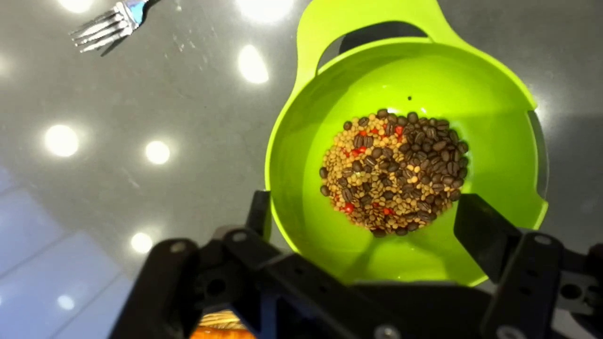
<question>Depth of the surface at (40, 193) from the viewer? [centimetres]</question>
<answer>40.0 cm</answer>
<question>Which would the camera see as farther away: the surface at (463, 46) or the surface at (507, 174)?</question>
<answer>the surface at (507, 174)</answer>
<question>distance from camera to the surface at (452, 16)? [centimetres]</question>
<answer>28.2 cm</answer>
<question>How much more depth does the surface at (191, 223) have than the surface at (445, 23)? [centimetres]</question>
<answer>17.5 cm</answer>
